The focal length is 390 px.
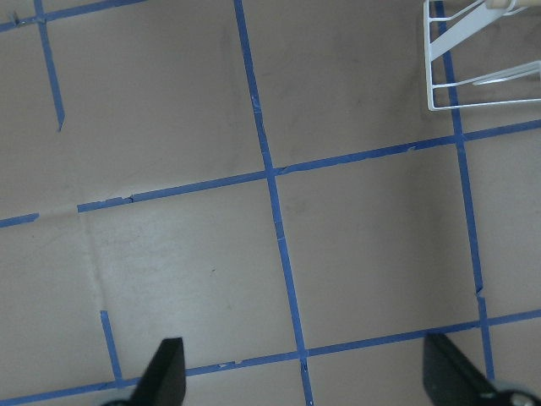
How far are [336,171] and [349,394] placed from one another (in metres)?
0.294

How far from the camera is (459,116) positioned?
1.580ft

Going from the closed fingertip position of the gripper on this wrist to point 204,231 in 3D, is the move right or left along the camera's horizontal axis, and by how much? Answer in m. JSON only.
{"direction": "left", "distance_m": 0.099}

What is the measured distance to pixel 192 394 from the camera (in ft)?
1.718

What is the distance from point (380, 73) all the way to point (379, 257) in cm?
22.9

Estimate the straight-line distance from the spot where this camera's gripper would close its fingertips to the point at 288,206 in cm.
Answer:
34.1

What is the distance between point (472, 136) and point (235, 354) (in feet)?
1.341

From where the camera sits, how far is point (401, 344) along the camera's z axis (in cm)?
51.0

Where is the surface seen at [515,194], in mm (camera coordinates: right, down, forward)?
(303, -11, 489)

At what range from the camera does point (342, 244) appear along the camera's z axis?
50.0 cm

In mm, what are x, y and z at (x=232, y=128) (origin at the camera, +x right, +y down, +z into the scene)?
(-49, -93, 490)

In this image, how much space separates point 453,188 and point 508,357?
23.5 cm

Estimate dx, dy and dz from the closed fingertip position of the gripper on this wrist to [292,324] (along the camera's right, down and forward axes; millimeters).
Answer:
(15, 100, 351)

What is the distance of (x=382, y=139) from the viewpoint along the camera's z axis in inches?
19.16

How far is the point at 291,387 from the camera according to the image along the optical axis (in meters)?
0.519

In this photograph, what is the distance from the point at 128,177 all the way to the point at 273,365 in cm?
30.9

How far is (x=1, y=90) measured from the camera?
19.35 inches

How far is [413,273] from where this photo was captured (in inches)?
19.74

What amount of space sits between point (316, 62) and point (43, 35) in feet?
1.112

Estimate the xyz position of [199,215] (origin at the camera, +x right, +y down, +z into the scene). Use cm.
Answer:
(-9.3, 1.6, 50.1)

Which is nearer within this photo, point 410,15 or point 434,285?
point 410,15

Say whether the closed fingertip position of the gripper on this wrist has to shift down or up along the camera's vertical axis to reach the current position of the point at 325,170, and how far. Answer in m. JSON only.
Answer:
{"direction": "up", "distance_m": 0.098}

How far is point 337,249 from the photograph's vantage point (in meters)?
0.501
